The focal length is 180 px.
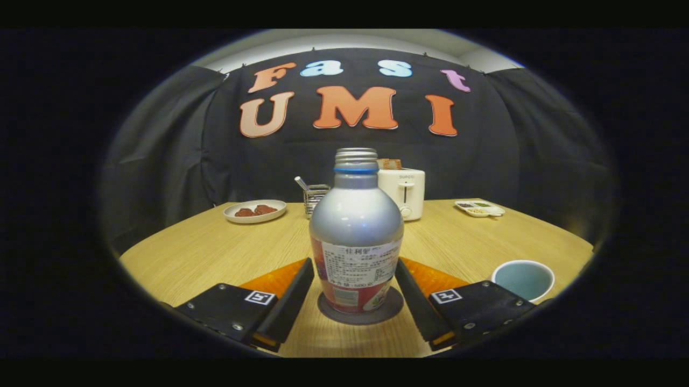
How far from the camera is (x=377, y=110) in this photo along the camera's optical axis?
609 millimetres

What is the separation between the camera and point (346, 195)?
0.355 feet

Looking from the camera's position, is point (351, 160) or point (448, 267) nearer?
point (351, 160)

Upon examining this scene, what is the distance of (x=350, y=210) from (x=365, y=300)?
3.44 inches

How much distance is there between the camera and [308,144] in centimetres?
66.8

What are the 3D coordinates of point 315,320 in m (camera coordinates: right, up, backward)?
(-0.032, -0.133, -0.130)

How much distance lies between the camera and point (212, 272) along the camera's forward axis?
0.616 feet

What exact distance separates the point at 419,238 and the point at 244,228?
0.390 m

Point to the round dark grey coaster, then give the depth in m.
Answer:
(360,312), 0.130 m

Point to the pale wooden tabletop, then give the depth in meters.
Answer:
(205, 252), 0.238 meters

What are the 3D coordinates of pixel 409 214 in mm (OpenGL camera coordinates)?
(137, -34, -375)

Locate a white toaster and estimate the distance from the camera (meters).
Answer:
[403, 192], 0.368 meters

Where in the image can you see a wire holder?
(314, 198)

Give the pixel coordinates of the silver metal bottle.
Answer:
(356, 230)

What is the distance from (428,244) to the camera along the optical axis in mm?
277

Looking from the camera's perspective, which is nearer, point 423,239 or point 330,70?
point 423,239

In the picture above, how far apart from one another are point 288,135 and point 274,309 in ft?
2.407

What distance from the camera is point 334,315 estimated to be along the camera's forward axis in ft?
0.437

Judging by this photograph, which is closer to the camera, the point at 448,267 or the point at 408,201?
the point at 448,267

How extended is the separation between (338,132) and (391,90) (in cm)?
31.3

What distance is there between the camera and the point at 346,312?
0.131 m

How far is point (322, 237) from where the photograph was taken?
4.14 inches
